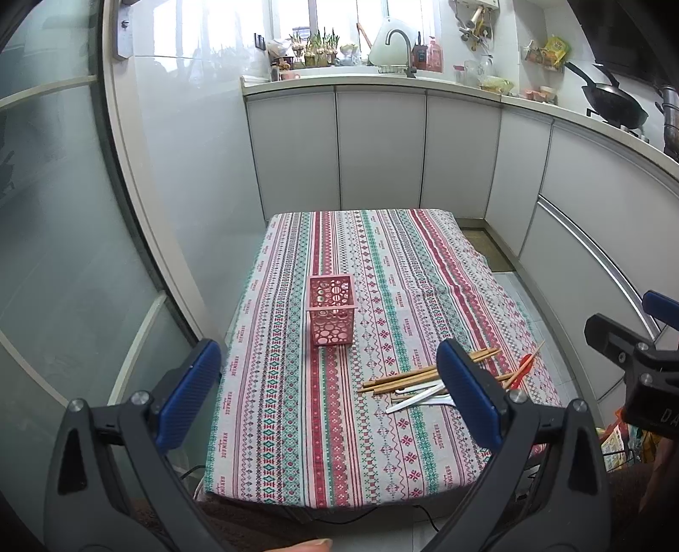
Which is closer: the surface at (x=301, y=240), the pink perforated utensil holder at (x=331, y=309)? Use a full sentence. The nearer to the camera, of the surface at (x=301, y=240) and the pink perforated utensil holder at (x=331, y=309), is the pink perforated utensil holder at (x=331, y=309).
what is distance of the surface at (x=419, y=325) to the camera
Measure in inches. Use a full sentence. The estimated depth of the surface at (x=419, y=325) from the camera is 18.9 inches.
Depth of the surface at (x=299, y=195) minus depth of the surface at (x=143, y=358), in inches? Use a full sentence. Compared with the surface at (x=143, y=358), the surface at (x=299, y=195) is farther from the lens by 36.5 inches.
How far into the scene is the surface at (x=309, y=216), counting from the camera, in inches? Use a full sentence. In this image, the depth of the surface at (x=309, y=216) is roughly 32.4 inches.
